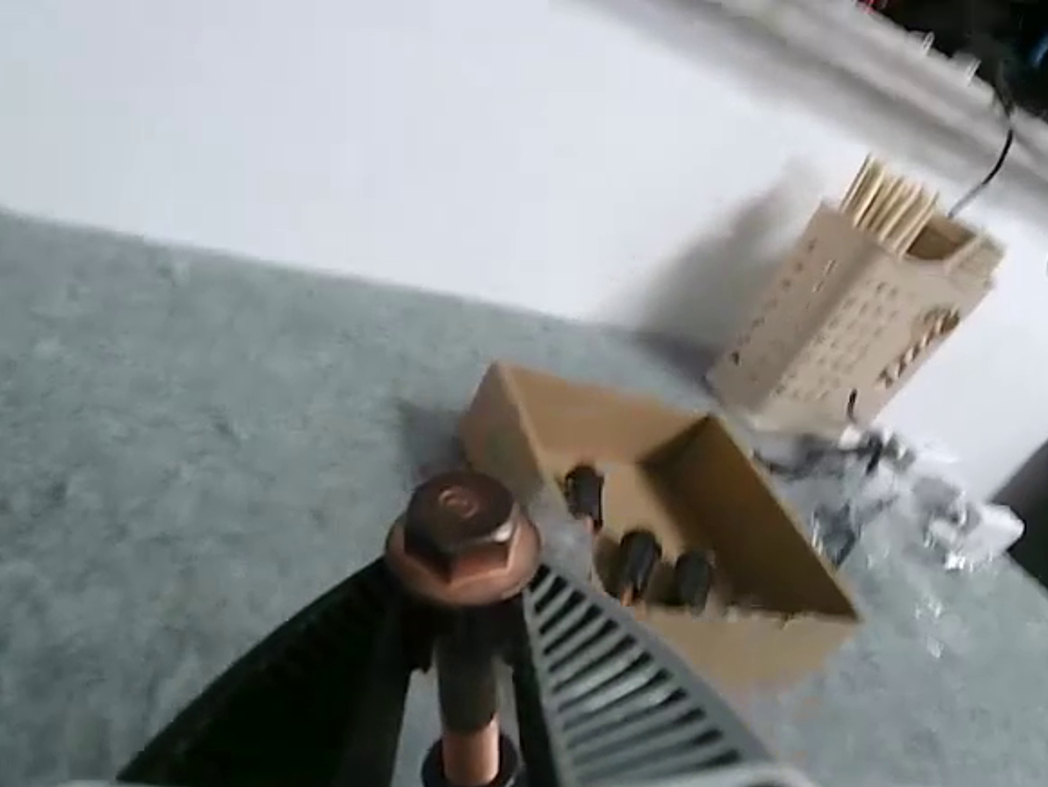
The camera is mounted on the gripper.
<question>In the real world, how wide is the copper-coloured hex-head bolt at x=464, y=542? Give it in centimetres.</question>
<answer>2.0 cm</answer>
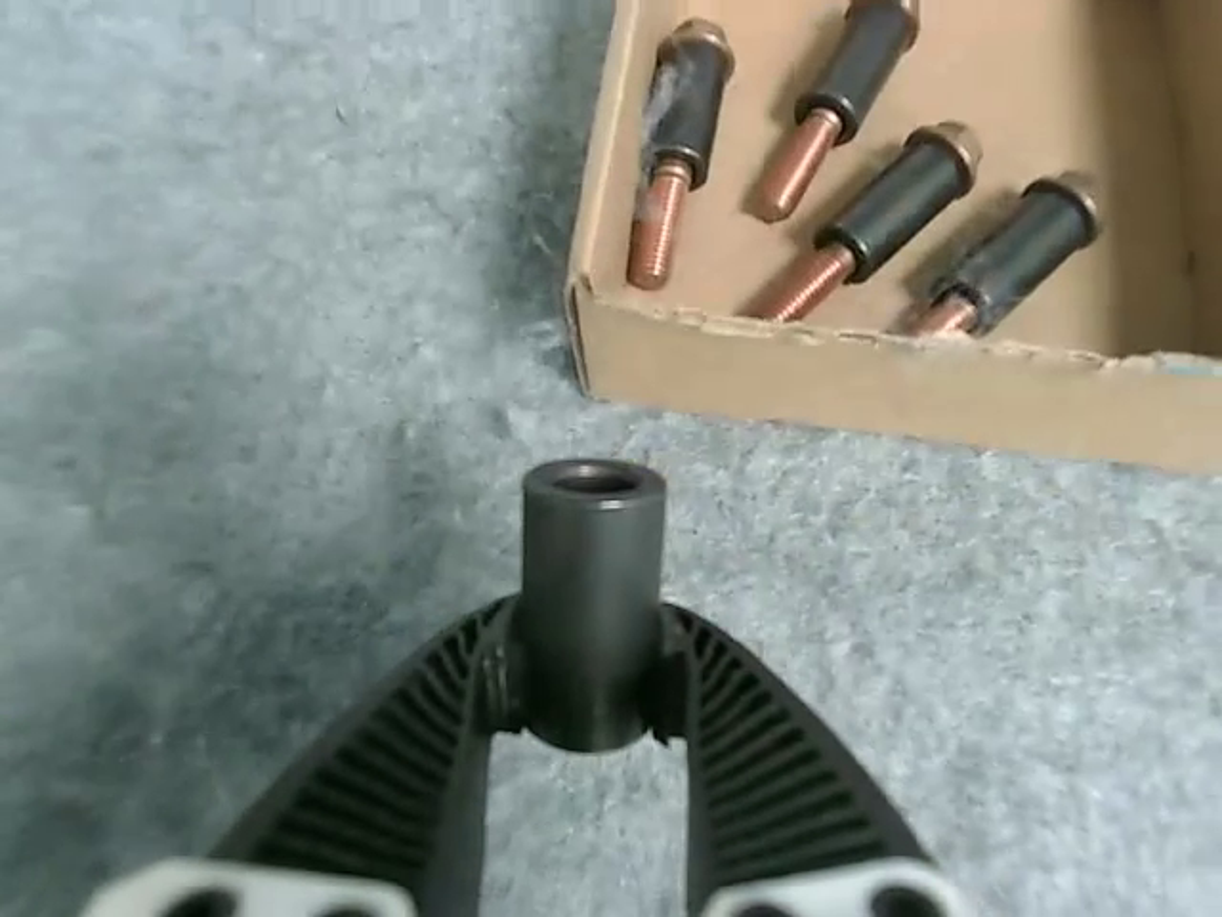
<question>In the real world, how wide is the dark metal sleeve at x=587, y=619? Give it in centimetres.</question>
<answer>1.8 cm</answer>
